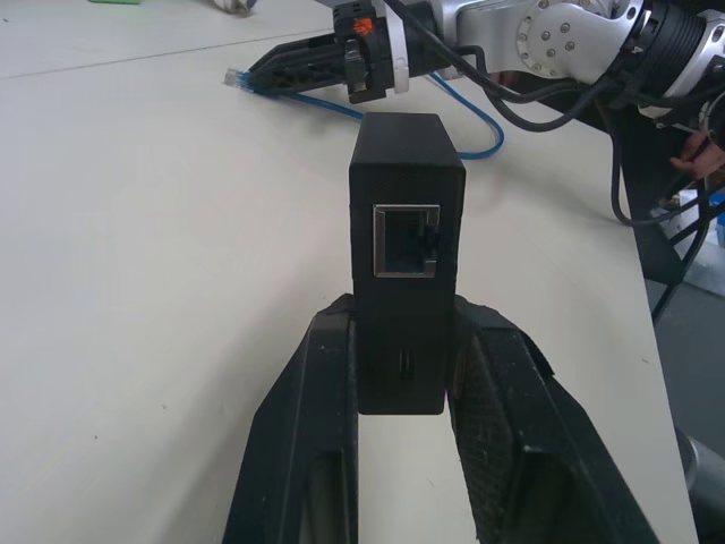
<question>How wide is the small black box, so I know how far to open the claw?
1. 0.9 centimeters 2. 1.9 centimeters 3. 4.2 centimeters</question>
<answer>2</answer>
<question>how long is the thing, the small black box
1. 7.0 centimeters 2. 13.0 centimeters 3. 24.4 centimeters 4. 45.6 centimeters</question>
<answer>1</answer>
<question>distance from camera to the small black box?
1. 14.4 centimeters 2. 4.1 centimeters 3. 7.7 centimeters 4. 26.8 centimeters</question>
<answer>3</answer>
